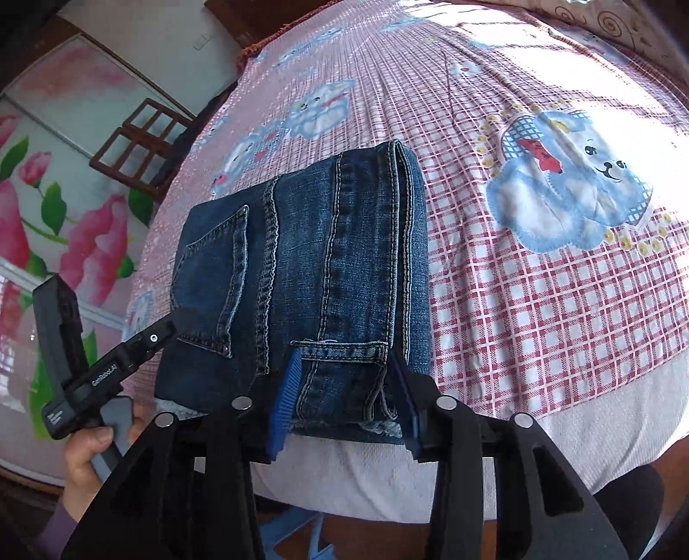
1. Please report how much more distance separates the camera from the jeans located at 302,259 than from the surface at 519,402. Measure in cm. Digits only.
6.2
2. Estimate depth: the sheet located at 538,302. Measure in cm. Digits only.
11.9
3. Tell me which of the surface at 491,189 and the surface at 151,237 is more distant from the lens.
surface at 151,237
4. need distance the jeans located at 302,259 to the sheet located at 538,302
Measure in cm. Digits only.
14.6
